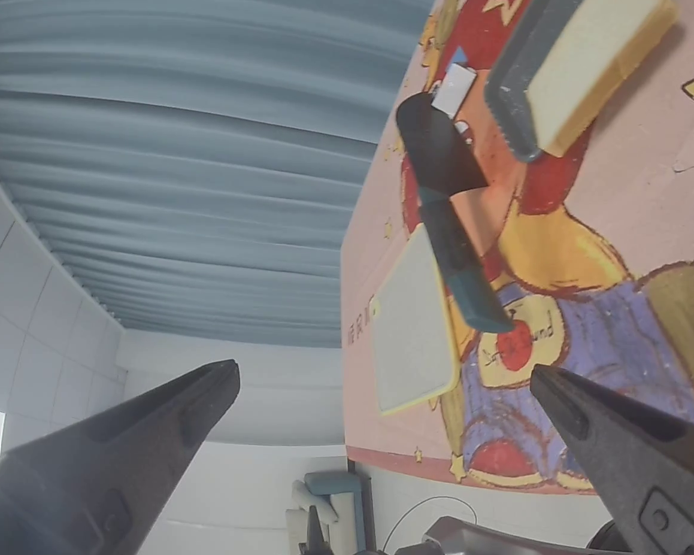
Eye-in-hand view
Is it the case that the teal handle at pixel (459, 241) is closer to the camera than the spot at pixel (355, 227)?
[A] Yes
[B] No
A
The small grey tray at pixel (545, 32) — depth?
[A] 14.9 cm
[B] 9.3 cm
A
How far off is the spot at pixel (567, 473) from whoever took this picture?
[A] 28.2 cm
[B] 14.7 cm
B
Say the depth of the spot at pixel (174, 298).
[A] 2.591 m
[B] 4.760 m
A
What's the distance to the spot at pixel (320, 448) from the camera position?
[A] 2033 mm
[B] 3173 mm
B
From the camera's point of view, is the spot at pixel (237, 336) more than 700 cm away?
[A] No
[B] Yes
A
